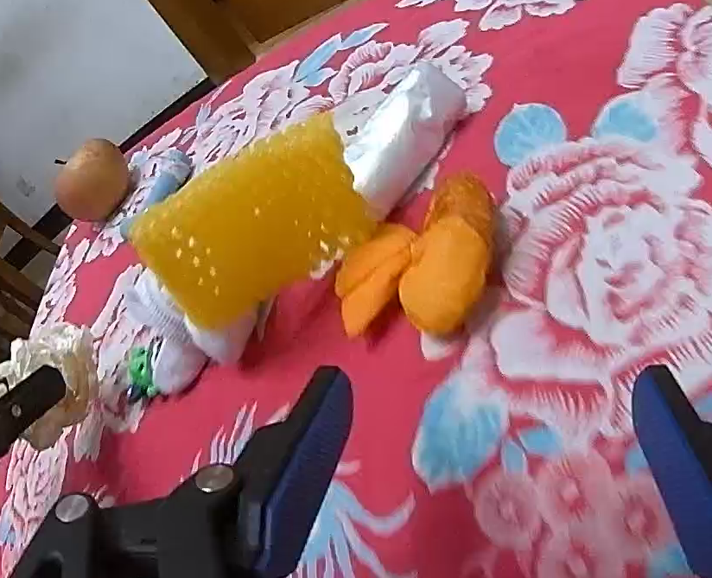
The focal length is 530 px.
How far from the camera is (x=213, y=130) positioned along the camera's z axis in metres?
0.394

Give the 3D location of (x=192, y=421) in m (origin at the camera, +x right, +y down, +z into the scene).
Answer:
(-0.077, 0.060, 0.232)

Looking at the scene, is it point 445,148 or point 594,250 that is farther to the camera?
point 445,148

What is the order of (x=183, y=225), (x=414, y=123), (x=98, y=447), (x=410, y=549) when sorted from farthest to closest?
(x=98, y=447), (x=414, y=123), (x=183, y=225), (x=410, y=549)

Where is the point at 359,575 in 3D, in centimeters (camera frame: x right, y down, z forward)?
(-0.4, 9.1, 15.2)

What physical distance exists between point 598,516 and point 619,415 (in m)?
0.030

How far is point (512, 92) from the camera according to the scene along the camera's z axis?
0.744 feet

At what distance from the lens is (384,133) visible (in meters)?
0.216

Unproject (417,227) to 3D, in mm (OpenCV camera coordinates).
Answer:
(25, -25, 214)

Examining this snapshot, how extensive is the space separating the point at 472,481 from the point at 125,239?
0.328 m

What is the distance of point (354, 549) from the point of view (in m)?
0.157

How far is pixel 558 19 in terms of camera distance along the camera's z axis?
0.241m

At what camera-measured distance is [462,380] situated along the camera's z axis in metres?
0.167

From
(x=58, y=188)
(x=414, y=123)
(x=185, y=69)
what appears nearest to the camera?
(x=414, y=123)

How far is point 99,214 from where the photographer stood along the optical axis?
0.420 m

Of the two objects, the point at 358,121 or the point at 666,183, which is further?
the point at 358,121

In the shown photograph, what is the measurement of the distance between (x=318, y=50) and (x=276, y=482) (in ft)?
1.161

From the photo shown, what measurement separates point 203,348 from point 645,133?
19.4cm

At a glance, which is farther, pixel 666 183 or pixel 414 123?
pixel 414 123

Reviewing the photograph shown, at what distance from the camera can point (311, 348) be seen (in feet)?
0.695

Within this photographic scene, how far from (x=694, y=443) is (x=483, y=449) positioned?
0.081 m

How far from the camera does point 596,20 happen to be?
0.736 feet

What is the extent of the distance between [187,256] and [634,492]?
15.5 cm
